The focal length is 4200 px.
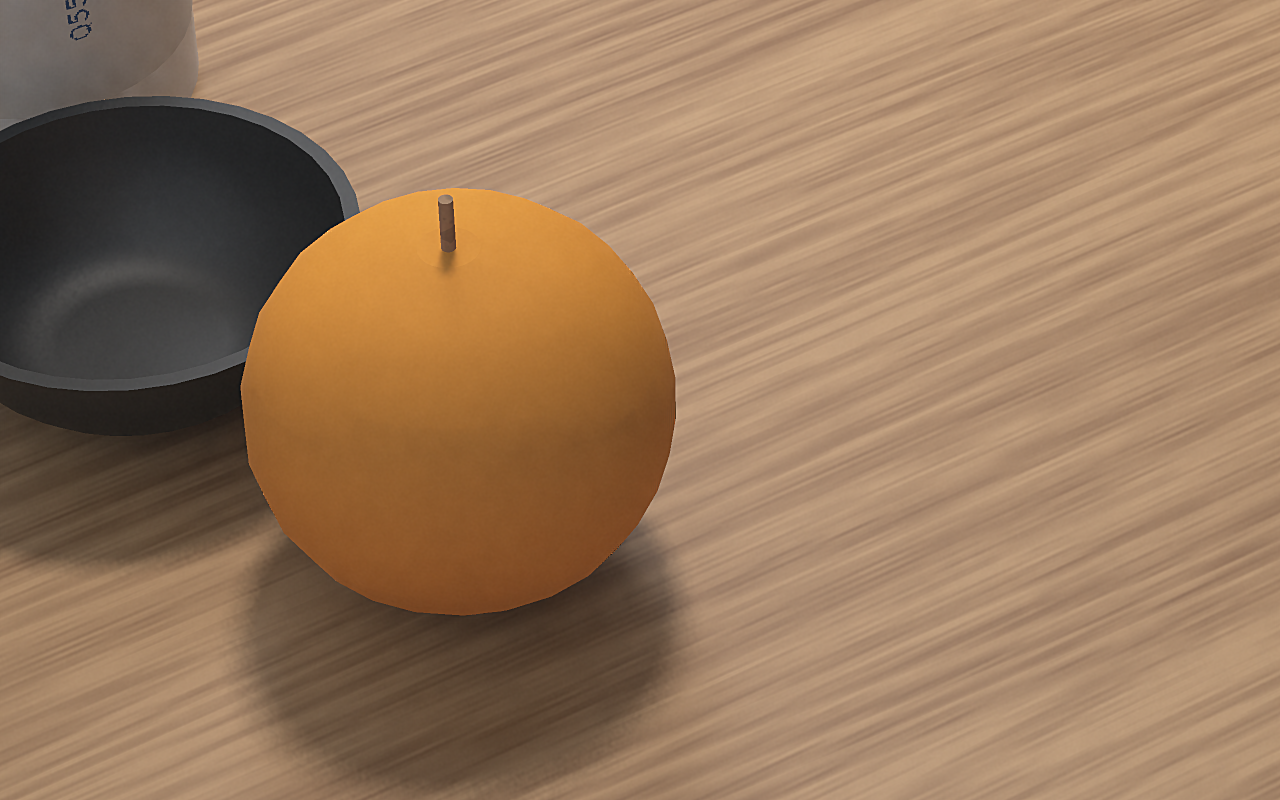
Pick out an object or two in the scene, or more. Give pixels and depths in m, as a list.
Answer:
- bowl [148, 255]: 0.790 m

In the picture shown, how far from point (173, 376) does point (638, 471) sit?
0.088m

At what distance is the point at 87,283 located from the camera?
78.7 centimetres

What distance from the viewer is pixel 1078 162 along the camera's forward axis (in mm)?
814

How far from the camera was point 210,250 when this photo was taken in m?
0.789

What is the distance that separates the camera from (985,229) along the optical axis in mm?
799

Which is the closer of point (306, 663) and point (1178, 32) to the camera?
point (306, 663)

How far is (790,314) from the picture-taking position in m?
0.782

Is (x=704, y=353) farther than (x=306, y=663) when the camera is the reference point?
Yes

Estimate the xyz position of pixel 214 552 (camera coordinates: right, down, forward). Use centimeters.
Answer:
(-7.5, 2.7, 73.7)

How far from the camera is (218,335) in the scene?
2.541ft

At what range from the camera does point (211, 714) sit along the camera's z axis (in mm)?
707

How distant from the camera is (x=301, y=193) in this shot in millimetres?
778

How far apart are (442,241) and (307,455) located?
4.1 centimetres

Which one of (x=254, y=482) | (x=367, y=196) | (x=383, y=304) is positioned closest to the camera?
(x=383, y=304)

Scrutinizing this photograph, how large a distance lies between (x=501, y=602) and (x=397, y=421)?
0.041 m

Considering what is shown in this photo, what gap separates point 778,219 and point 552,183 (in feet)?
0.148

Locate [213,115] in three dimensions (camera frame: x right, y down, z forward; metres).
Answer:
(-0.080, -0.053, 0.785)
